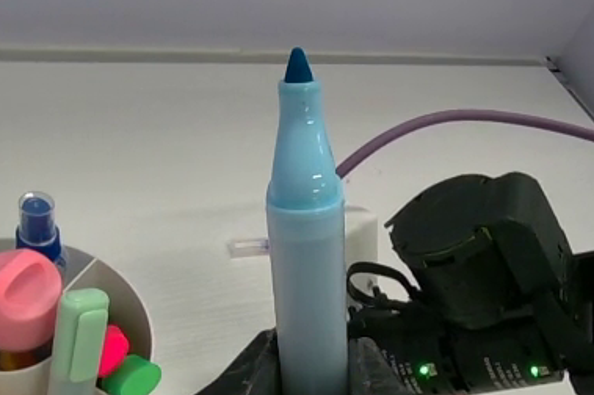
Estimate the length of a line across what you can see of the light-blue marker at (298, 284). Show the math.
Real span ≈ 1.4 cm
Edge pixels: (273, 287), (345, 281)
Span in the image = √((345 - 273)² + (287 - 281)²) = 72 px
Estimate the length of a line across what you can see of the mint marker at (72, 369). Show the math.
Real span ≈ 2.0 cm
Edge pixels: (51, 366), (96, 373)
Span in the image = √((96 - 51)² + (373 - 366)²) = 46 px
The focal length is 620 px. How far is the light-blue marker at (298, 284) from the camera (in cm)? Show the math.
Distance from the camera = focal length · real span / span in the image = 620 · 1.4 / 72 = 12.1 cm
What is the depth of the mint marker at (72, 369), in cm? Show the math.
Distance from the camera = focal length · real span / span in the image = 620 · 2.0 / 46 = 27.0 cm
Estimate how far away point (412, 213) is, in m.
0.30
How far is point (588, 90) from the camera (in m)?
0.97
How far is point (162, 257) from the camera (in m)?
0.50
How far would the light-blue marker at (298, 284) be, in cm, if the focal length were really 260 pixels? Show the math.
Distance from the camera = focal length · real span / span in the image = 260 · 1.4 / 72 = 5.1 cm
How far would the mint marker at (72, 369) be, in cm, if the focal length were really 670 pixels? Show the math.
Distance from the camera = focal length · real span / span in the image = 670 · 2.0 / 46 = 29.1 cm
